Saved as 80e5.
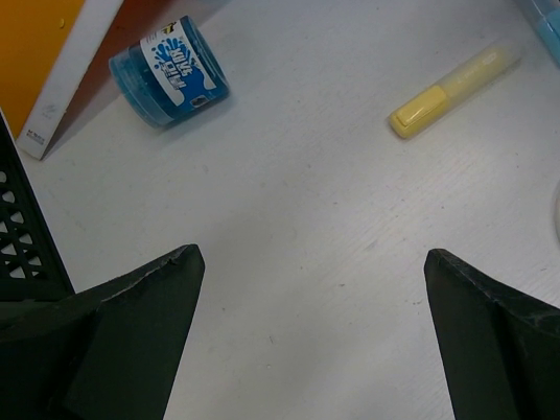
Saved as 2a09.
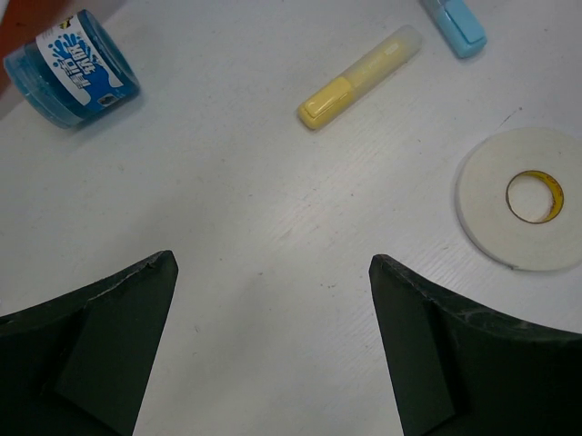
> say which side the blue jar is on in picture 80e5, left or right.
Left.
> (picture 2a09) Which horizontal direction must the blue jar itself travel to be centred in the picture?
Right.
